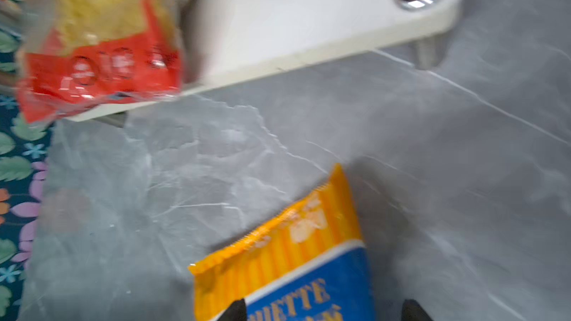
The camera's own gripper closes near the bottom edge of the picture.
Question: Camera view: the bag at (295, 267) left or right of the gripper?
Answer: Left.

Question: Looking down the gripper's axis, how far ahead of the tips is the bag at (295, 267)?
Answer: Around 1.9 in.

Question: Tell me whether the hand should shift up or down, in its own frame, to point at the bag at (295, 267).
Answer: Down.

